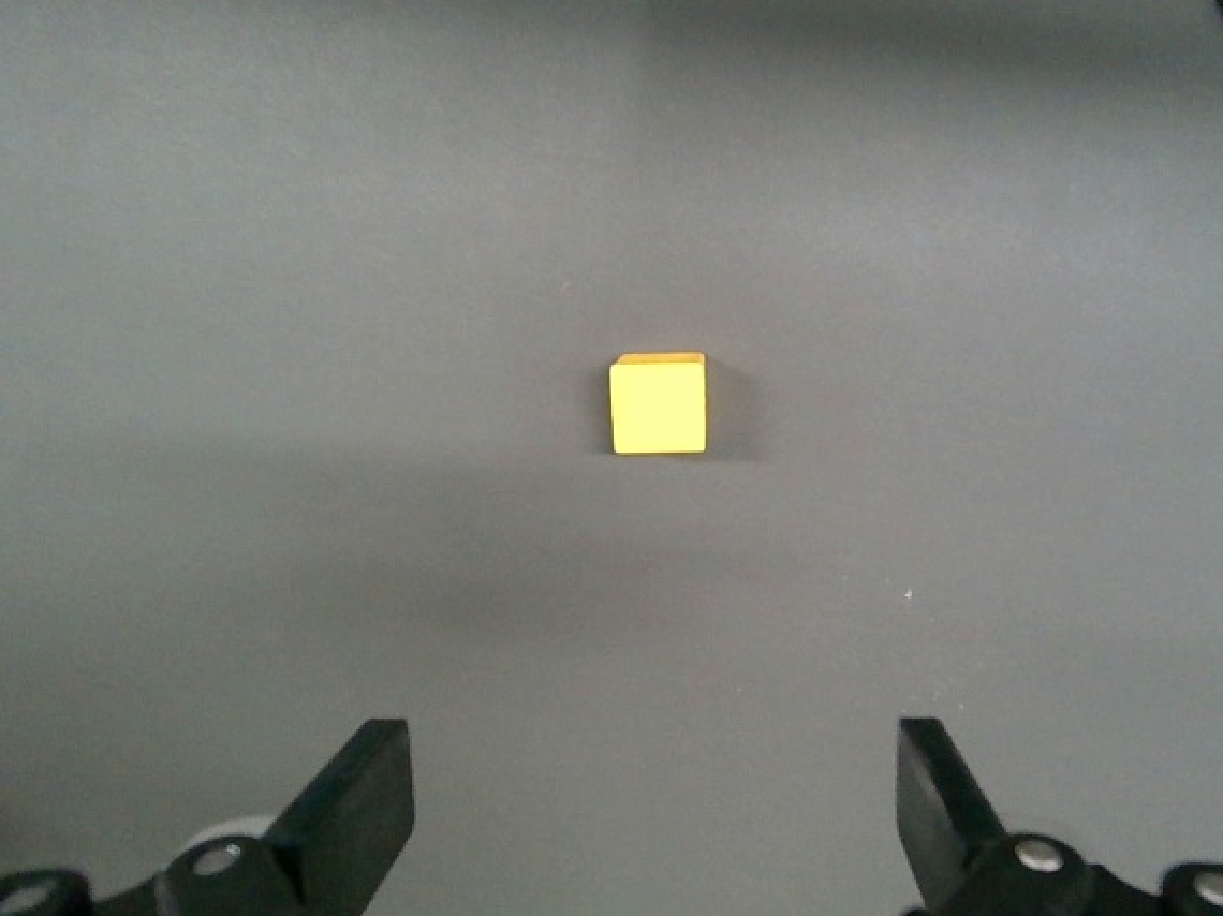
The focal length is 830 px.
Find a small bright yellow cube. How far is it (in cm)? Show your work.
Pixel: (655, 387)
Endpoints: (657, 355), (657, 453)
Size in pixels = 453 − 355 = 98 px
True size ≈ 5.3 cm
Distance from the camera = focal length × true size / size in pixels = 830 × 5.3 / 98 = 44.9 cm
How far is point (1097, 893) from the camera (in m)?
0.101
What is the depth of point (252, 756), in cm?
55.0
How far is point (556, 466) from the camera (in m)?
0.507
